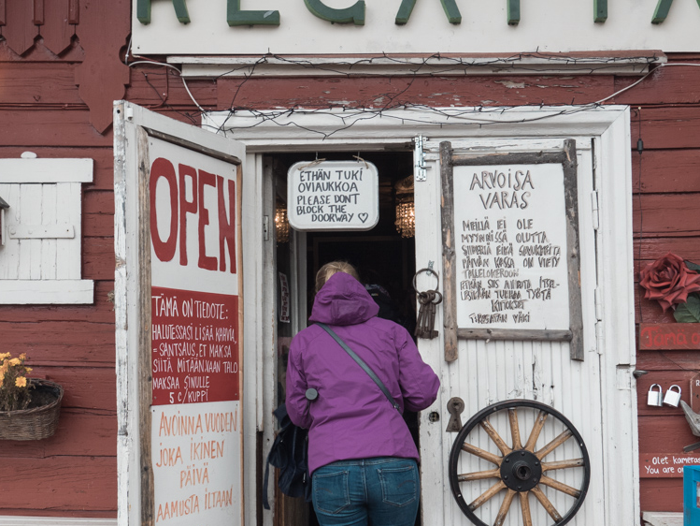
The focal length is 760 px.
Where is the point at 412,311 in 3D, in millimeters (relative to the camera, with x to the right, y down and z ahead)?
(516, 405, 6234)

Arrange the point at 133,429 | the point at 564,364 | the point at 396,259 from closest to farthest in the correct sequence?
the point at 133,429 < the point at 564,364 < the point at 396,259

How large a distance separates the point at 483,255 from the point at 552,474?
1.07m

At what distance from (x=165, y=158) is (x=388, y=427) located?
144 cm

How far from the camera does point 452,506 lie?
3.44 metres

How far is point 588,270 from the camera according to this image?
11.7ft

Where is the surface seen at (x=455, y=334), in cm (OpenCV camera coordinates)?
(50, 34, 353)

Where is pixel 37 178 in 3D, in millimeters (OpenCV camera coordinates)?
(-1515, -401, 3751)

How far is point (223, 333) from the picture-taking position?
3466mm

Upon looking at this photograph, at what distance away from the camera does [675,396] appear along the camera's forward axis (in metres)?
3.52

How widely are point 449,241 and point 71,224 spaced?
1.82m

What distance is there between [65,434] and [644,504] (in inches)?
110

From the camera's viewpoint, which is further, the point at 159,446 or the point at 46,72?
the point at 46,72

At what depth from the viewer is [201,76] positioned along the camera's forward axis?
379cm

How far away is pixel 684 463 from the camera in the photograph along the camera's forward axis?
3.47m

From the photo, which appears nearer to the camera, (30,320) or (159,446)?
(159,446)

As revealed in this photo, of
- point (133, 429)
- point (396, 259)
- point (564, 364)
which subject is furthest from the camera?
point (396, 259)

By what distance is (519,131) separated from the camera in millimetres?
3719

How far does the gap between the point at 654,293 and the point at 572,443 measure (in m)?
0.80

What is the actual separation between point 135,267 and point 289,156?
5.22 ft

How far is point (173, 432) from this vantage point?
10.1ft

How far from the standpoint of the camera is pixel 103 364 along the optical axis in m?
3.65

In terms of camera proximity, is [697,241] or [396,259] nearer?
[697,241]
